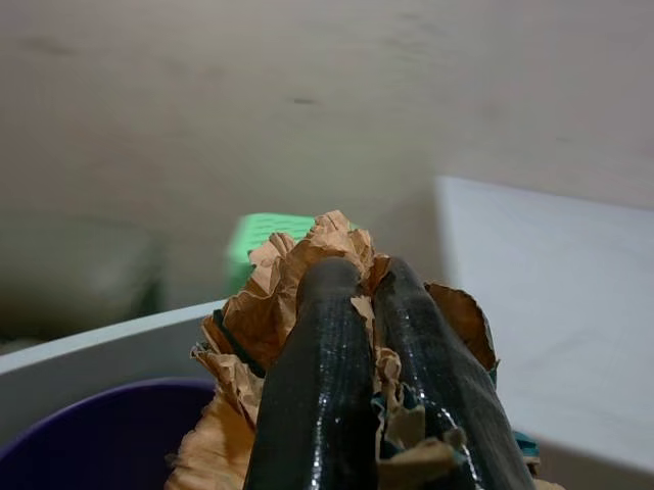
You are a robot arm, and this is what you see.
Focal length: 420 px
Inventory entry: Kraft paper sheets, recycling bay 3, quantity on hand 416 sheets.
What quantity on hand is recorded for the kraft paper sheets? 416 sheets
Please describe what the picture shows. Two dark gripper fingers hold a crumpled piece of brown paper, with a purple rounded object at the lower left, a green object behind, and a pale flat surface at the right.
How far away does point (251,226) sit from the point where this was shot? Looks like 822 mm.
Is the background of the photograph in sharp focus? No, it is blurred
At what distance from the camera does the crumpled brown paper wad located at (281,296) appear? 107 mm, roughly.
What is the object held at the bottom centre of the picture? Crumpled brown paper
